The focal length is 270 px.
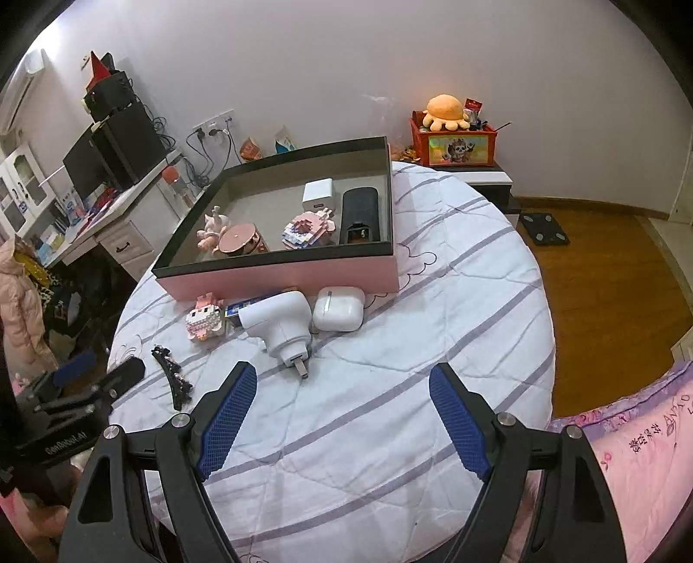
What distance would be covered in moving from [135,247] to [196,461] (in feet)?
4.04

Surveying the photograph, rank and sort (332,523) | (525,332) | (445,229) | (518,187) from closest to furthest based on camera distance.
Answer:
(332,523) < (525,332) < (445,229) < (518,187)

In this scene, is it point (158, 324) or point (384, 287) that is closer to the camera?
point (384, 287)

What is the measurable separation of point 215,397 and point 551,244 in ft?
5.02

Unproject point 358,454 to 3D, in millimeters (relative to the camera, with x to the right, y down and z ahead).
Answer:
(12, 109, 161)

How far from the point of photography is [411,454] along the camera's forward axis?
15.3cm

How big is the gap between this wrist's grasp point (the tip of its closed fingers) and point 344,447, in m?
0.08

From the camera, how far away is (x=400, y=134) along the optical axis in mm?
1030

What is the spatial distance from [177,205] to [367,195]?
1134 millimetres

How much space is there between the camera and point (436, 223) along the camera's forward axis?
0.28 meters

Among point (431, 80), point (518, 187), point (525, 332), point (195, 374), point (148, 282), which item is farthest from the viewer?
point (518, 187)

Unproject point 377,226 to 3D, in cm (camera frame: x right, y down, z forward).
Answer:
(3.8, -7.6, 27.9)

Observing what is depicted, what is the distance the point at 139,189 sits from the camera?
83.2 cm

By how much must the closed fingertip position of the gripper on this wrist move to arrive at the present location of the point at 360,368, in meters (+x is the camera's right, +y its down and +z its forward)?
(0.013, 0.019, 0.073)

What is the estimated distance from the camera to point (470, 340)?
0.632ft

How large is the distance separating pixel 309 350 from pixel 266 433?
0.260 feet

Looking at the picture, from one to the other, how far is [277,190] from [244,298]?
21.3 centimetres

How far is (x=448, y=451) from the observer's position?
147 mm

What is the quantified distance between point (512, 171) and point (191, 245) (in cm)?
148.0

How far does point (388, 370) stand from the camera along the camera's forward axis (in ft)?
0.64

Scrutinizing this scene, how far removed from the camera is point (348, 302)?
223mm

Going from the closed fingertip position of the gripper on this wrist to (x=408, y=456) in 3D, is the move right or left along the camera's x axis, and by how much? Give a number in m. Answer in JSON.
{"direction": "right", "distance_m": 0.044}

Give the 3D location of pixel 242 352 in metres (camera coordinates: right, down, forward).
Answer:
(-0.093, 0.052, 0.237)

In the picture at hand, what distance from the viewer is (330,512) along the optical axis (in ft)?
0.45

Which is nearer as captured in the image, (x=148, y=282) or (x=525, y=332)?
(x=525, y=332)

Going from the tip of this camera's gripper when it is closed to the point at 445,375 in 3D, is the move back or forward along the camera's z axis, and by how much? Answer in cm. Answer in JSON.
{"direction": "back", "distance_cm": 3.1}

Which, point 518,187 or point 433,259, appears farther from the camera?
point 518,187
